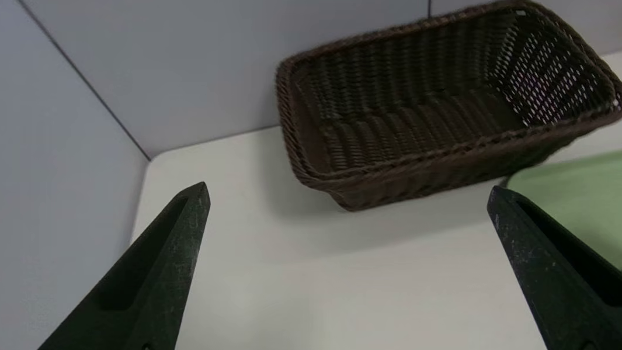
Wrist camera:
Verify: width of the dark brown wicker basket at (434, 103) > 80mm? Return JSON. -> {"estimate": true}
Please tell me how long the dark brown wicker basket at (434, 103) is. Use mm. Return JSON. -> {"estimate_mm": 299}
